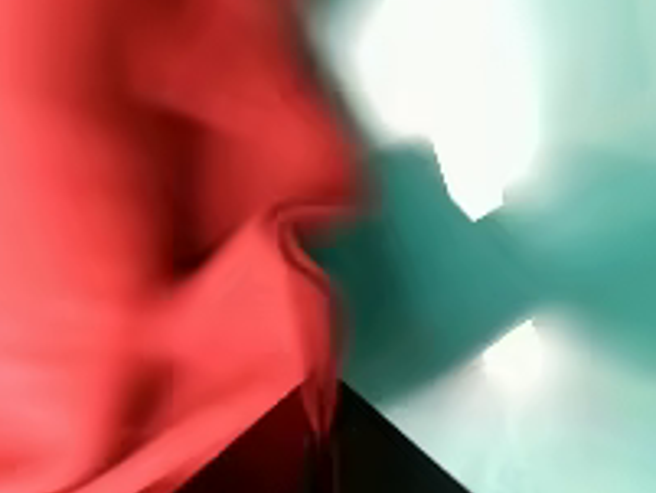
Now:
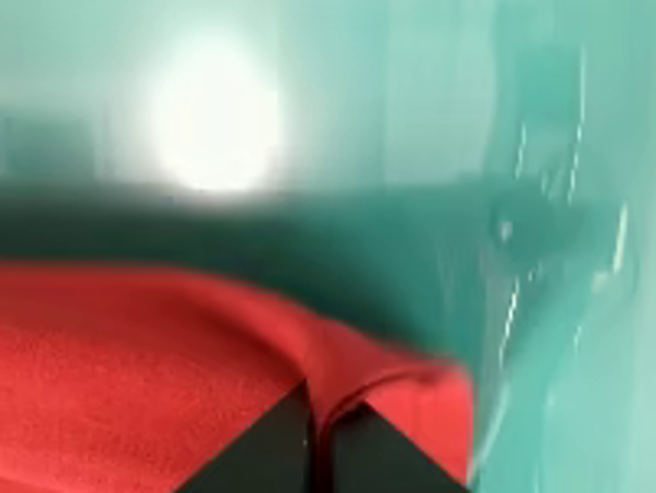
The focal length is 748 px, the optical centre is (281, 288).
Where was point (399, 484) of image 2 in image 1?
on the gripper
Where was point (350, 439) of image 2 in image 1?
on the gripper
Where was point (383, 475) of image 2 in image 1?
on the gripper
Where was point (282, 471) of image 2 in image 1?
on the gripper
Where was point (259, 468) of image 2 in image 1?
on the gripper
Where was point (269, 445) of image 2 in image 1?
on the gripper
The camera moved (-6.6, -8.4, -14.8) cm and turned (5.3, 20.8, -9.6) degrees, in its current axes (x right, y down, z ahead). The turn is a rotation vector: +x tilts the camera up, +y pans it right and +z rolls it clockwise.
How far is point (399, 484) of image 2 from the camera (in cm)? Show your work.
Same point in image 1: it moves with the camera, so can't triangulate
Depth ≈ 11.7 cm
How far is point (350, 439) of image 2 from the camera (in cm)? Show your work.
Same point in image 1: it moves with the camera, so can't triangulate
Depth ≈ 13.5 cm
